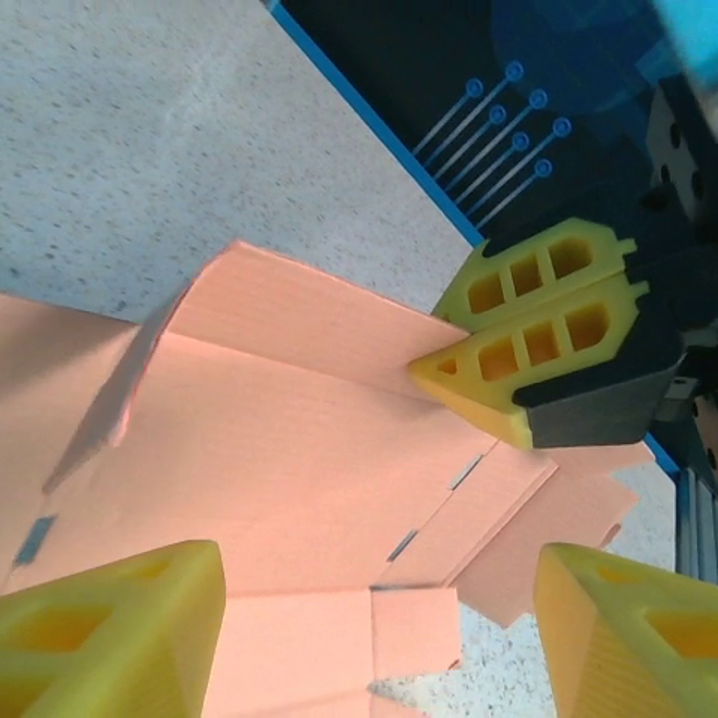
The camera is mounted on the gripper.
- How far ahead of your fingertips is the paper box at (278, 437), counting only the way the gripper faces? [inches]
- Close to 2.9 inches.
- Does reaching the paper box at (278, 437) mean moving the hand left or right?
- Looks like left.
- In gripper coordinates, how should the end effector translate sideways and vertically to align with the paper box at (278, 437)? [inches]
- Shift 1.2 inches to the left and 1.0 inches down.
